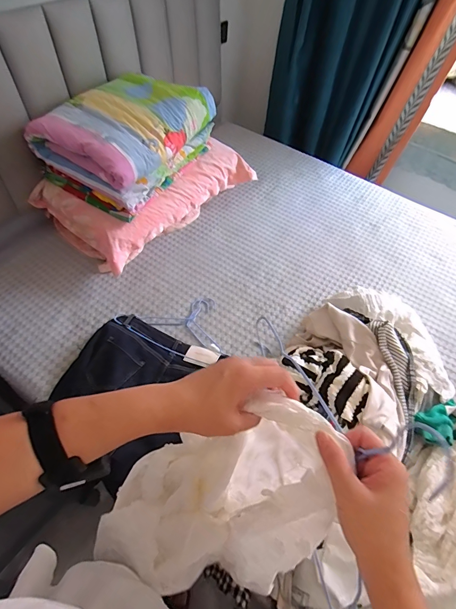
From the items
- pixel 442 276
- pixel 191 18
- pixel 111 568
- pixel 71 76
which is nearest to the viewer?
pixel 111 568

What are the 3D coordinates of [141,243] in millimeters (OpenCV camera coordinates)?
(-272, -192, 1132)

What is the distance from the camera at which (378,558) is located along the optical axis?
0.965 feet

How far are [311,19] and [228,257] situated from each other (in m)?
1.127

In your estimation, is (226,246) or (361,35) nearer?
(226,246)

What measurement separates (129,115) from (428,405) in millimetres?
1106

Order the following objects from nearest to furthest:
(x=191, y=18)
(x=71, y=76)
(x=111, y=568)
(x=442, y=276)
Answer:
(x=111, y=568) → (x=71, y=76) → (x=442, y=276) → (x=191, y=18)

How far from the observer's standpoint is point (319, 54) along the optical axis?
1.583m

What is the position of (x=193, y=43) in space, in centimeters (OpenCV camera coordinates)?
(-13.8, -103.4, 143.5)

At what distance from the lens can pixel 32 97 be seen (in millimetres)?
1056

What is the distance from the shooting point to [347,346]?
880 mm

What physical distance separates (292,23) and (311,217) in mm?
908

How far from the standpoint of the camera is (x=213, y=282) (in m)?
1.186

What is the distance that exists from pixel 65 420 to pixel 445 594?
27.82 inches

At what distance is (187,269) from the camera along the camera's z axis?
1.215 m

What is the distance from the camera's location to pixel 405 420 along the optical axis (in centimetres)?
83.4

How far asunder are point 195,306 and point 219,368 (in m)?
0.735

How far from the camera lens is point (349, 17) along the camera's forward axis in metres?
1.449

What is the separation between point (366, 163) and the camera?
1825 millimetres

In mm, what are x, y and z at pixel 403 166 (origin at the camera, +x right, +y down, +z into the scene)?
(863, -677, 1780)

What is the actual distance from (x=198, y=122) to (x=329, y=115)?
930 millimetres

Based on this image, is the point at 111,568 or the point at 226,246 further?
the point at 226,246
